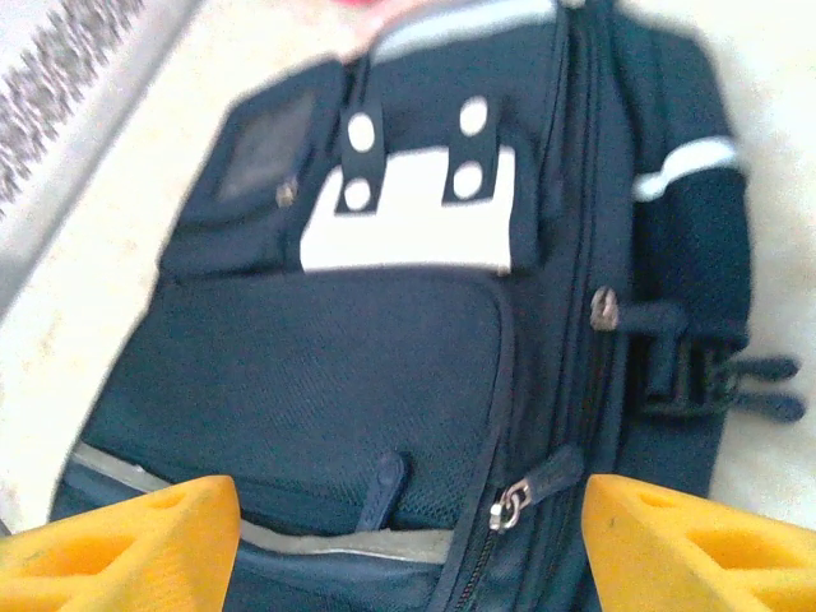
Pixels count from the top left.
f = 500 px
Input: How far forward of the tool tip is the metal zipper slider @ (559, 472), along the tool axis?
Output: About 5.6 centimeters.
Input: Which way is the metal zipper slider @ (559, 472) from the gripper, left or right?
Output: For the metal zipper slider @ (559, 472), it's right.
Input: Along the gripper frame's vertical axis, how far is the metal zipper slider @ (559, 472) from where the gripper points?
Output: You'd move 4.6 centimeters down.
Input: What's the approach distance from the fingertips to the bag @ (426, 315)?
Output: Looks like 10.9 centimeters.
